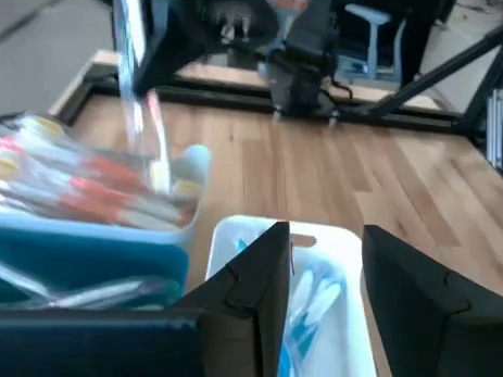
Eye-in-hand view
[request] Teleop check — nudging the hand 5 inches forward, would it still be short of the teal bin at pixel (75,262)?
[reply] yes
[request] I'm the arm. In my wrist camera, how far is the teal bin above or below where I'm pointing (inches)? Round it.
[reply] 4 inches down
[request] What lateral correction lines the TCP up with the teal bin (inches)? Round it.
[reply] 8 inches left
